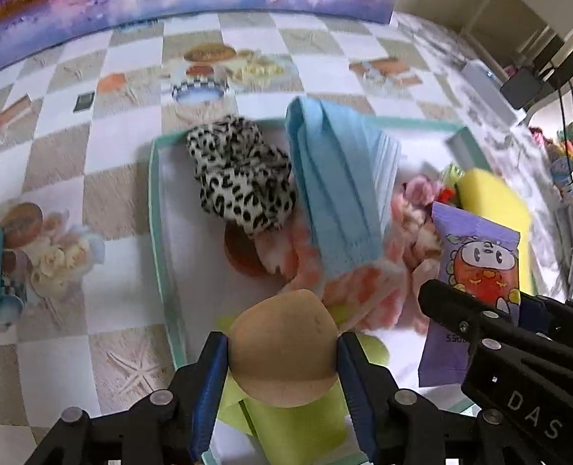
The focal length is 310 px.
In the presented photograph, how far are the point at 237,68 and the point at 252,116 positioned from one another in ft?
0.226

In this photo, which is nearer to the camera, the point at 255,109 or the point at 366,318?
the point at 366,318

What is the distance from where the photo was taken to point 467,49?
424 millimetres

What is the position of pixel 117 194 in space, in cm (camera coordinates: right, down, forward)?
(-12.4, -3.1, 20.0)

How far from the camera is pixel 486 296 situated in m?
0.126

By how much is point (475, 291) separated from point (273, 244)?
0.110 meters

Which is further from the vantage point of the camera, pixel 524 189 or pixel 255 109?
pixel 524 189

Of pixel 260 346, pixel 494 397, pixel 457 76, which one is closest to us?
pixel 494 397

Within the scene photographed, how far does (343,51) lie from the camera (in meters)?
0.311

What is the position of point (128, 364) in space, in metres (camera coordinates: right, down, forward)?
(-0.099, 0.080, 0.159)

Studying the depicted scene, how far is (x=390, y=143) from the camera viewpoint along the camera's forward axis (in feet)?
0.569

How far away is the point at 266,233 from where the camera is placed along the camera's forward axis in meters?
0.170

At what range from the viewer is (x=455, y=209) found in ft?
0.512

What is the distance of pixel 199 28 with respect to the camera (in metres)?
0.291

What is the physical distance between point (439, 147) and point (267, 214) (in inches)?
8.94

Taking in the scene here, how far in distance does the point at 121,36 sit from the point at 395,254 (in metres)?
0.376

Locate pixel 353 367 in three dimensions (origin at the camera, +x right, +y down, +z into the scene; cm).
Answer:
(2.1, 4.2, 8.8)

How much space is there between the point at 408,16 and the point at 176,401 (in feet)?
2.032

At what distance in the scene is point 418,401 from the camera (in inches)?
2.63

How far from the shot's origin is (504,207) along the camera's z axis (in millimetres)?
192

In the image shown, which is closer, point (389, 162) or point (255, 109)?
point (389, 162)

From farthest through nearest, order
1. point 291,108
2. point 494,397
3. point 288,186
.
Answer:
1. point 288,186
2. point 291,108
3. point 494,397
